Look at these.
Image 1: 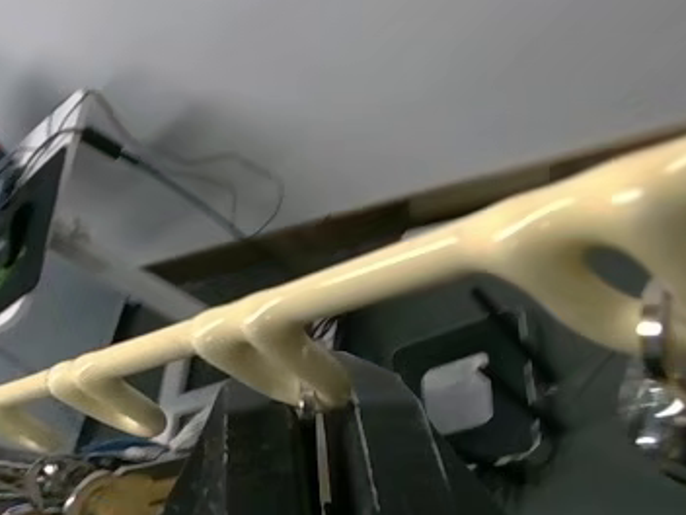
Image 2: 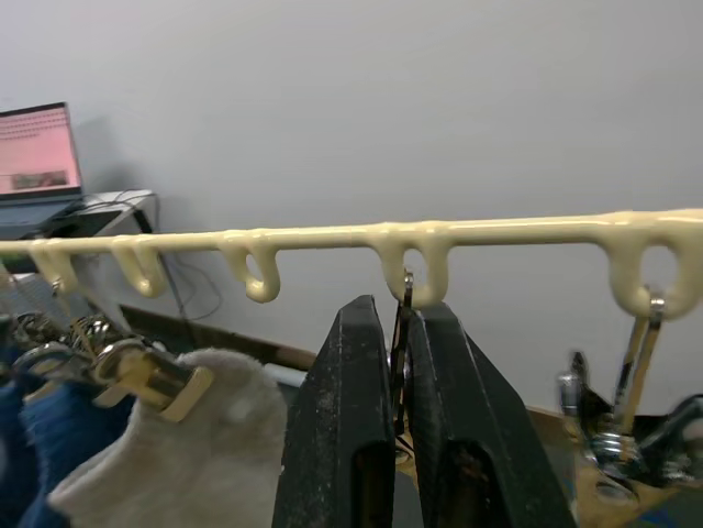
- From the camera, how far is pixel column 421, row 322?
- 8.3 centimetres.
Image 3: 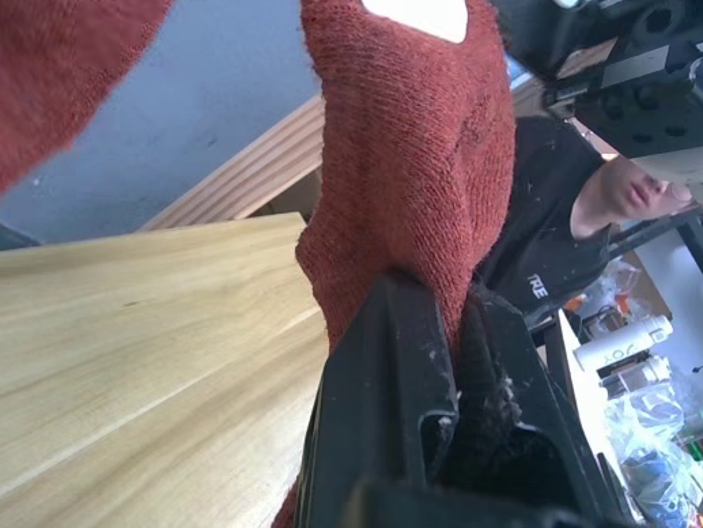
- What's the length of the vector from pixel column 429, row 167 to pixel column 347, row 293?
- 3.1 centimetres.
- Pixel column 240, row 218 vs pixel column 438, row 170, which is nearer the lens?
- Pixel column 438, row 170.
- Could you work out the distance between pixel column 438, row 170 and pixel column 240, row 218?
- 45.0 centimetres.
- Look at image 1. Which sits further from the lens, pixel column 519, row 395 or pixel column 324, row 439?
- Pixel column 519, row 395.
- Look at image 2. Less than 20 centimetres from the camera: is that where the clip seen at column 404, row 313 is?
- Yes.
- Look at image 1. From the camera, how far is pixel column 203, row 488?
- 6.9 centimetres.
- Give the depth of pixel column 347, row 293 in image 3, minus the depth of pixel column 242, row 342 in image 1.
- 2.2 centimetres.
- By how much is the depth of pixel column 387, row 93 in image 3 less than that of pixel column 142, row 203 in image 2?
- 87.7 centimetres.
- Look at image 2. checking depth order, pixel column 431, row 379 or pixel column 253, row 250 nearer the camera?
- Pixel column 431, row 379.
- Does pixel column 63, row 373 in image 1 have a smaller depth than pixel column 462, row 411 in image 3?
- No.
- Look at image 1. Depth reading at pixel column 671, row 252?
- 6.6 centimetres.
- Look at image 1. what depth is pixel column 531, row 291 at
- 6.9 centimetres.
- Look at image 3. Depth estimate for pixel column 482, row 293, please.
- 8.2 centimetres.
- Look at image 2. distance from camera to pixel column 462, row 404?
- 6.5 centimetres.
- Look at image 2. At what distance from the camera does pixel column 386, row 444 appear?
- 6.0 centimetres.
